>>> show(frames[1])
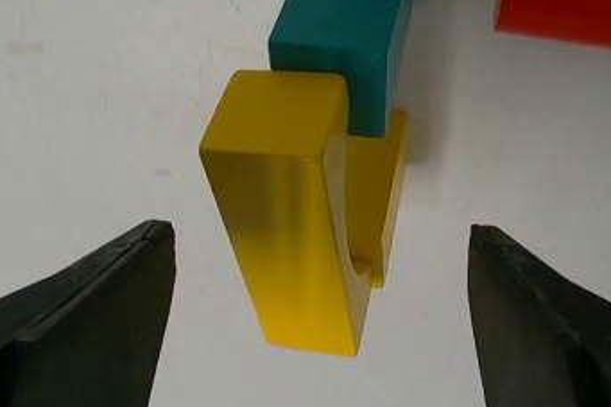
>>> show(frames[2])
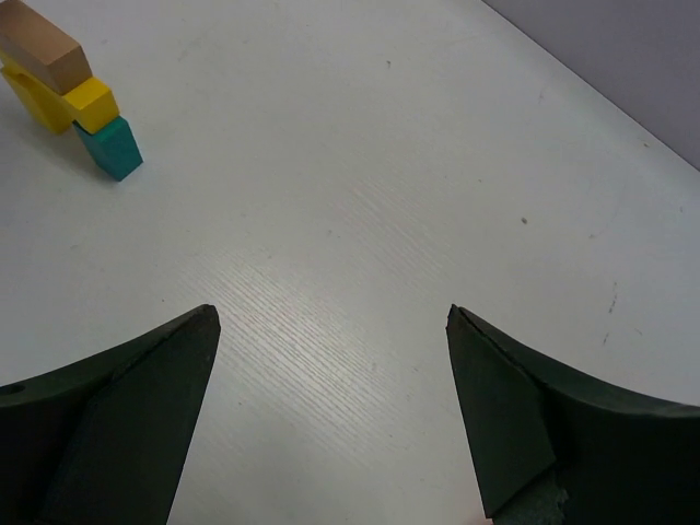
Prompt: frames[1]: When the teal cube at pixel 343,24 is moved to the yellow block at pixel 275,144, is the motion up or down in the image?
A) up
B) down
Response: B

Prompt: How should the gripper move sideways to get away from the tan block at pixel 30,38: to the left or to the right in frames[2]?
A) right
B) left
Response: A

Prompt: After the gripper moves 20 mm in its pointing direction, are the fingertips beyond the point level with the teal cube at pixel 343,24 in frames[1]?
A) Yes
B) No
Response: B

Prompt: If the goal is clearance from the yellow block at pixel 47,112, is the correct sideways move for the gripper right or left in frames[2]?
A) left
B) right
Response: B

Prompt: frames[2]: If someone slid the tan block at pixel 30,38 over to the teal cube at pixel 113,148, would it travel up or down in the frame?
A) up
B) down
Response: B

